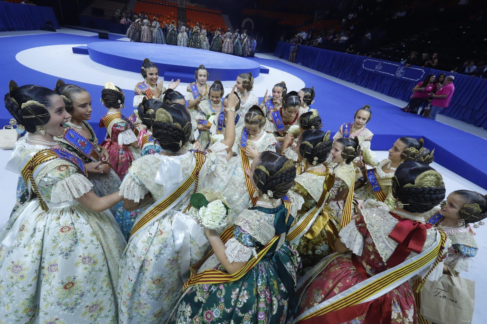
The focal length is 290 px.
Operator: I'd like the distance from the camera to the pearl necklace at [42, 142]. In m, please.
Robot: 1.29 metres
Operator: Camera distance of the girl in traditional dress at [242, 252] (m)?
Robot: 1.20 metres
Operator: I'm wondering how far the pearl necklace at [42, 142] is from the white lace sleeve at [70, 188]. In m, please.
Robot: 0.26 metres
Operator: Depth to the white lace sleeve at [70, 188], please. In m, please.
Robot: 1.23 metres
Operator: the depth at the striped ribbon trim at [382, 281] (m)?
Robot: 1.30 metres
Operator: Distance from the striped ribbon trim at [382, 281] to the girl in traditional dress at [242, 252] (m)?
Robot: 0.65 metres
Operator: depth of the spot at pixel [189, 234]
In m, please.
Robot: 1.40 metres
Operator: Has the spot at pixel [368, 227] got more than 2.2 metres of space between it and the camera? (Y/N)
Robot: N
